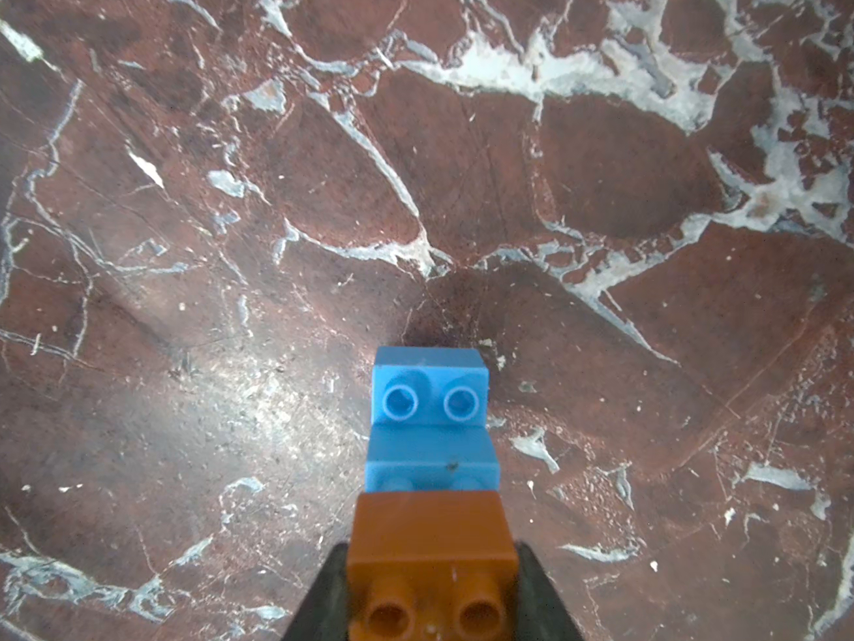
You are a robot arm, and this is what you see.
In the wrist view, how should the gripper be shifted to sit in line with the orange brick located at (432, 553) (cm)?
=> right 0.0 / up 1.6
